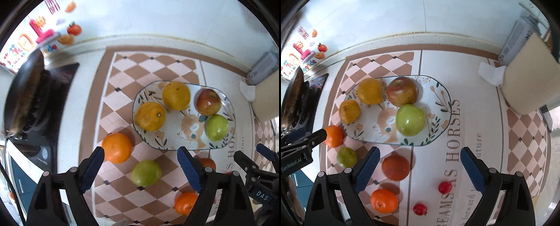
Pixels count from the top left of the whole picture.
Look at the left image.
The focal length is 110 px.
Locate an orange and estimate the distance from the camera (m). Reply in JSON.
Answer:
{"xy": [116, 148], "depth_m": 0.187}

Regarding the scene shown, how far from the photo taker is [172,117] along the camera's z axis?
0.235 m

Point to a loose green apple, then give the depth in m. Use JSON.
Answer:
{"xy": [146, 173], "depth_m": 0.176}

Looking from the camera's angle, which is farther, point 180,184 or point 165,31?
point 165,31

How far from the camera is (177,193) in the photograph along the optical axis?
20.0 centimetres

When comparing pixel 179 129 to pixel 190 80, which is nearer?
pixel 179 129

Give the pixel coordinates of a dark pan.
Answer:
[23,97]

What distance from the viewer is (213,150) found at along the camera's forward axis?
21.8cm

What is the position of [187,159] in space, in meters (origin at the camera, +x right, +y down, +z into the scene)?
(0.043, 0.038, 0.086)

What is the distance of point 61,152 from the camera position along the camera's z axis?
0.234m

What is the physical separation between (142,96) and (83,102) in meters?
0.163

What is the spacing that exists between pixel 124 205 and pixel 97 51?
0.483m

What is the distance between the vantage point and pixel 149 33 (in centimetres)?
25.4

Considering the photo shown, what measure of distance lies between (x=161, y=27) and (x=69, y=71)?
1.097 ft

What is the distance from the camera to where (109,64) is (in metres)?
0.288

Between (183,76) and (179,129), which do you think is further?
(183,76)

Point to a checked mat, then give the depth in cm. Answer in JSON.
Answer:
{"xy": [122, 73], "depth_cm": 27.7}

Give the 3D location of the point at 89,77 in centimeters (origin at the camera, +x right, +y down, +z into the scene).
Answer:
(-15.3, -12.2, 28.1)

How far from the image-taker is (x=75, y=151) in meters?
0.234

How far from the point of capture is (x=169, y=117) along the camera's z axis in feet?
0.773

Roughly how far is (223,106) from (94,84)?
366 millimetres
